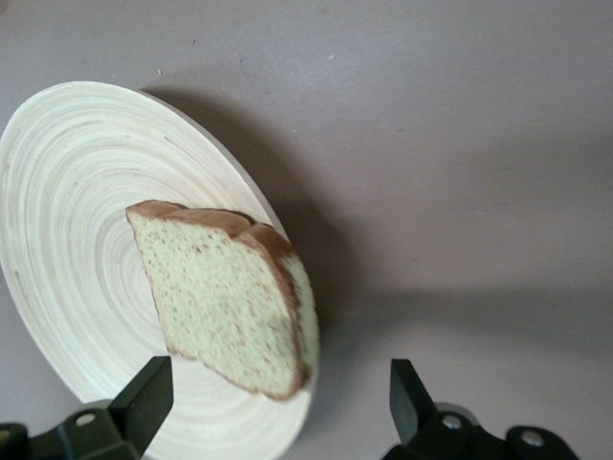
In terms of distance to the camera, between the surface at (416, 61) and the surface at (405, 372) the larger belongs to the surface at (416, 61).
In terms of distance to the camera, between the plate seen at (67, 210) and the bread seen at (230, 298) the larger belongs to the plate.
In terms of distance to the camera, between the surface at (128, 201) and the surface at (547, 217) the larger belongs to the surface at (128, 201).
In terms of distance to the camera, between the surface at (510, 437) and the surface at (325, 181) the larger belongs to the surface at (325, 181).
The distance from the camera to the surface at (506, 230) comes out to 0.182 m.
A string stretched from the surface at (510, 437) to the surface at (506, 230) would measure 0.111 m.
